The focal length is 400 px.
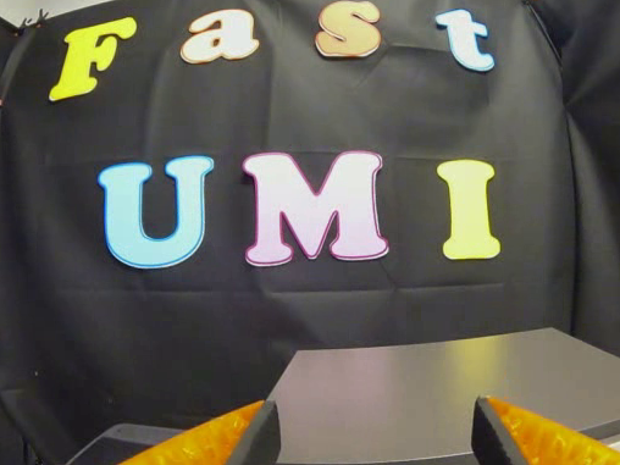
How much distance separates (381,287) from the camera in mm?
943

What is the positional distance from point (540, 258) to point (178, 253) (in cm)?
91.3

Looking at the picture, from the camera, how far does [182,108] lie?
3.321 ft

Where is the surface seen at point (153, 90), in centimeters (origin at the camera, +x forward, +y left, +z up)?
(102.0, 46.2, 45.9)

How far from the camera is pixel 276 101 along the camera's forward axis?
1.013m

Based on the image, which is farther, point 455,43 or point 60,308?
point 455,43

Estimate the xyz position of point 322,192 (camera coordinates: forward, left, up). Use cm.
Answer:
(97.9, -3.0, 11.3)

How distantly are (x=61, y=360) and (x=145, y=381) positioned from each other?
27.2 cm

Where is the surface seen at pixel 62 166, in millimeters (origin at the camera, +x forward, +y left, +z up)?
(980, 720, 220)

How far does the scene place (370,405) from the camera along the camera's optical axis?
1.049ft

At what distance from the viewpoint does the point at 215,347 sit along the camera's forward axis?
0.907 metres

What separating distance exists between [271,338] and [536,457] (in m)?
0.872

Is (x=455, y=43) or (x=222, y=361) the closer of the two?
(x=222, y=361)

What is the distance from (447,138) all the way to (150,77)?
86.8 cm

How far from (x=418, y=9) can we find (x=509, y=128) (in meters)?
0.545

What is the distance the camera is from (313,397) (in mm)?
351

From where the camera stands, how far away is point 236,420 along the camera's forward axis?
129 mm

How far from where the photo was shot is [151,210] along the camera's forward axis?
963mm

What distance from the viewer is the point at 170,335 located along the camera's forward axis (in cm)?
90.9

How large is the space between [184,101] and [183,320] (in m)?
0.654
